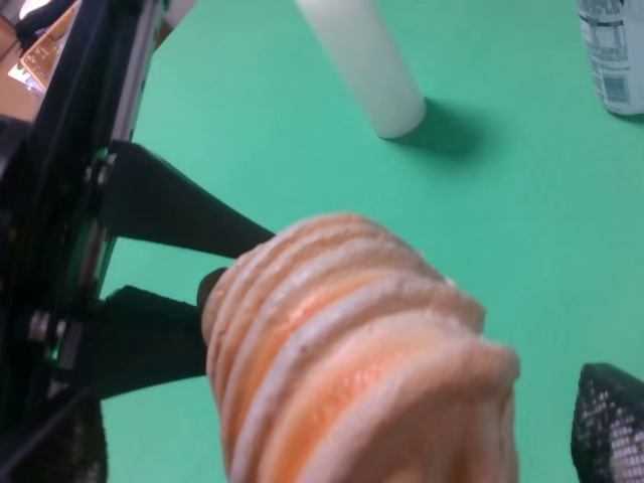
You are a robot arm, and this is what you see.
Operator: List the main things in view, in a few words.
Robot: black gripper, ridged orange-and-cream object, white cylinder, printed container, green surface
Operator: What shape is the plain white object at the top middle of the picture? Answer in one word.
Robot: cylindrical
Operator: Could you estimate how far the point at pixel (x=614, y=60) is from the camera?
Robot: 39.5 cm, roughly.
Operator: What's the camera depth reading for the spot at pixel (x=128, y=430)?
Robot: I'd say 49.0 cm.
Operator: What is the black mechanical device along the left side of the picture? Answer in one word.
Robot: gripper
